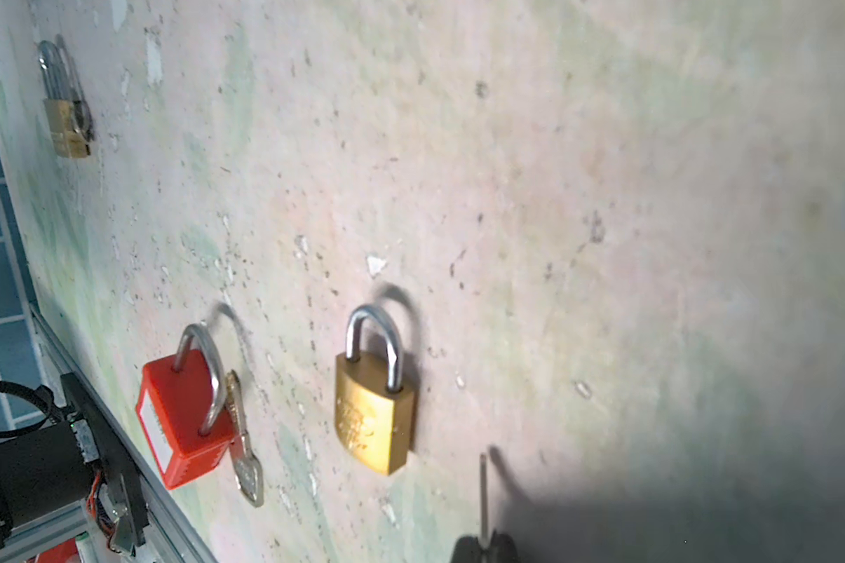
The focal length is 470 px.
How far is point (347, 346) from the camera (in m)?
0.113
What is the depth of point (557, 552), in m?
0.088
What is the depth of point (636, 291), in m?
0.067
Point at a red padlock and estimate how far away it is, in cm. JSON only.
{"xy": [180, 405], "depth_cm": 18.2}
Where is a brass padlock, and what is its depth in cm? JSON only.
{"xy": [376, 397], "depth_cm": 10.3}
